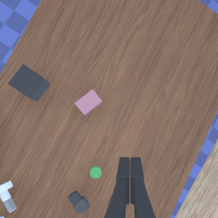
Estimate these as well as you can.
the plug seen at (78, 201) side-to-side offset from the fingertips (inches): left 3.3
the cube seen at (29, 83) side-to-side offset from the fingertips (inches): left 5.6
the cap seen at (95, 172) side-to-side offset from the fingertips (inches): left 2.2
the bolt seen at (4, 195) side-to-side offset from the fingertips (inches): left 7.3
